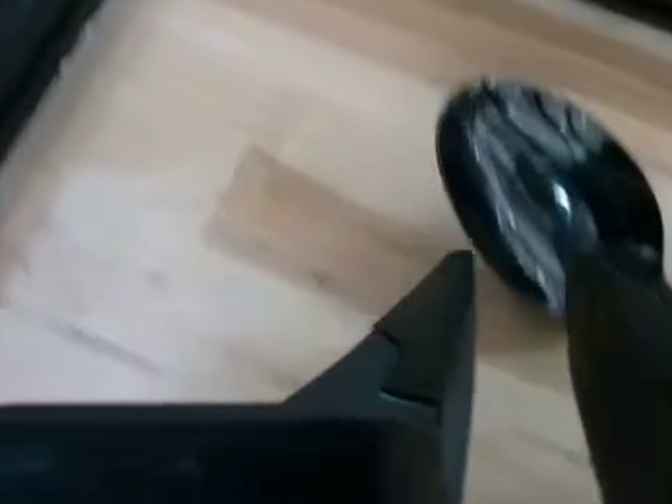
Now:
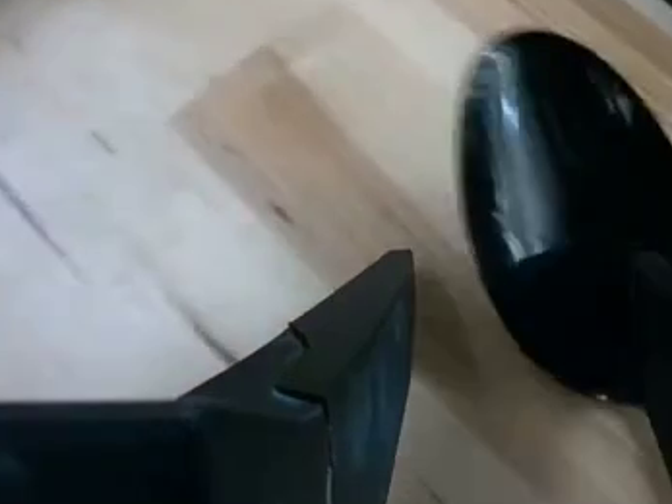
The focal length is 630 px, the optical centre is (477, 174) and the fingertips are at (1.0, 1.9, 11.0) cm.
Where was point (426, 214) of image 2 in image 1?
[434, 235]
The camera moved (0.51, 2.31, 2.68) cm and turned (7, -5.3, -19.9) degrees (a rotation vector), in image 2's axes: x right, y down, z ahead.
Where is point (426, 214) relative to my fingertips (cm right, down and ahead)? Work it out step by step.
Same point in image 1: (434, 235)
Lens distortion: small
Without the rotation = (434, 235) rotated by (-7, 5.3, 19.9) degrees = (459, 304)
Disparity in y = 304 - 214 = 90 px
Pixels from centre = 304 - 174 = 130 px
Depth = (focal length * move down - pixels from centre * move ahead) / disparity = (630 * 2.31 - 130 * 2.68) / 90 = (1455.3 - 348.4) / 90 = 1106.9 / 90 = 12.3 cm
Right of the camera = (x - centre x) * depth / focal length = (426 - 477) * 12.3 / 630 = -1.0 cm
Down from the camera = (y - centre y) * depth / focal length = (214 - 174) * 12.3 / 630 = 0.8 cm
From the fingertips = (right, down, depth) - fingertips = (-1.0, 0.8, 12.3) - (1.0, 1.9, 11.0) = (-2.0, -1.1, 1.3) cm
Would the fingertips close on that exact spot? no
